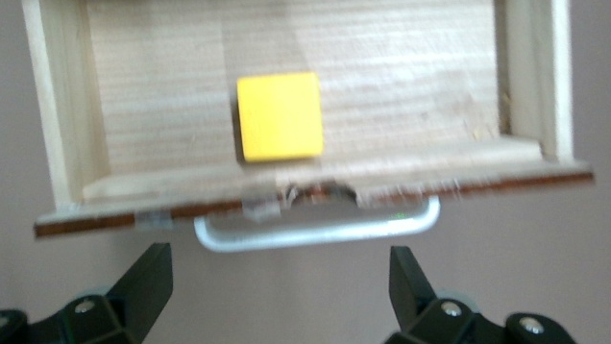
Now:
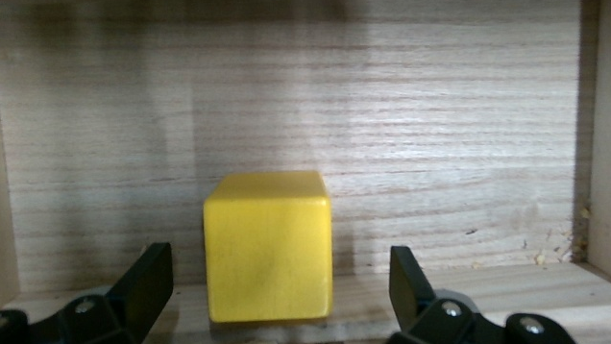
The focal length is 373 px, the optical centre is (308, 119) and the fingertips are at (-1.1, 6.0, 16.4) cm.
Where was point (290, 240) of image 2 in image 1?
[292, 102]
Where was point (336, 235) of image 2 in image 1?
[327, 121]
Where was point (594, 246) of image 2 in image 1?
[515, 120]
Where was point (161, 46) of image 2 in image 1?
out of view
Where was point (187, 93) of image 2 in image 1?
[218, 27]
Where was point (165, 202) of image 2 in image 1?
[206, 104]
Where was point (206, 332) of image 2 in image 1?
[241, 176]
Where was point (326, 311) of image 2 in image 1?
[320, 151]
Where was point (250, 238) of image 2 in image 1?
[268, 100]
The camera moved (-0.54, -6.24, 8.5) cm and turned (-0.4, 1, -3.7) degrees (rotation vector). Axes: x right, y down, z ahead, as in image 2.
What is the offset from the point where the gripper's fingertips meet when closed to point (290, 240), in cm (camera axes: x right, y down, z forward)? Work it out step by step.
Same point in image 1: (292, 102)
Lens distortion: small
With the camera's turn undone = (292, 102) rotated by (0.4, -1, 3.7) degrees = (287, 98)
Parallax in y = 98 − 240 = -142 px
Pixels from centre = 98 − 119 = -21 px
Depth = (focal length × move down − pixels from centre × move ahead) / parallax = (373 × (-6.24) − (-21) × 8.5) / (-142) = (-2327.52 − (-178.5)) / (-142) = -2149.02 / (-142) = 15.1 cm
Right of the camera = (x − centre x) × depth / focal length = (290 − 308) × 15.1 / 373 = -0.7 cm
Down from the camera = (y − centre y) × depth / focal length = (240 − 119) × 15.1 / 373 = 4.9 cm
From the fingertips = (right, down, depth) − fingertips = (-0.7, 4.9, 15.1) − (-1.1, 6.0, 16.4) = (0.4, -1.1, -1.3) cm
Would the fingertips close on that exact spot? maybe
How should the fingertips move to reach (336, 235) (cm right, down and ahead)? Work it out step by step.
Same point in image 1: (327, 121)
Lens distortion: small
With the camera's turn undone = (327, 121) rotated by (0.4, -1, 3.7) degrees = (320, 119)
Parallax in y = 119 − 235 = -116 px
Pixels from centre = 119 − 119 = 0 px
Depth = (focal length × move down − pixels from centre × move ahead) / parallax = (373 × (-6.24) − 0 × 8.5) / (-116) = (-2327.52 − 0) / (-116) = -2327.52 / (-116) = 20.1 cm
Right of the camera = (x − centre x) × depth / focal length = (336 − 308) × 20.1 / 373 = 1.5 cm
Down from the camera = (y − centre y) × depth / focal length = (235 − 119) × 20.1 / 373 = 6.3 cm
From the fingertips = (right, down, depth) − fingertips = (1.5, 6.3, 20.1) − (-1.1, 6.0, 16.4) = (2.6, 0.3, 3.7) cm
Would the fingertips close on that exact spot? no
